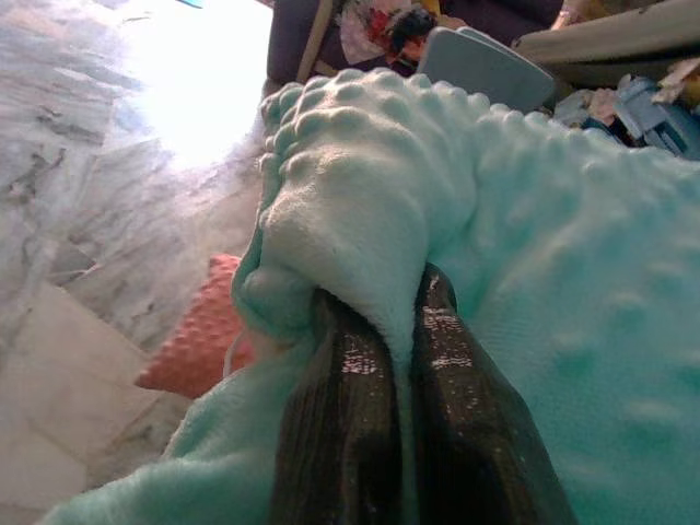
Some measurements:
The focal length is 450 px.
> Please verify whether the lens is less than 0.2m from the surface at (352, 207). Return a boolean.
True
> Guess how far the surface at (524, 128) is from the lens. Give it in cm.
15.3cm
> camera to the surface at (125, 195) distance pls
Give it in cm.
118.5cm
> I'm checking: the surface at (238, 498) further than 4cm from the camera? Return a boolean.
True
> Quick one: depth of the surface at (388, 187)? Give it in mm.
93mm
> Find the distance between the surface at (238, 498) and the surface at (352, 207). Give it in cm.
5.8cm
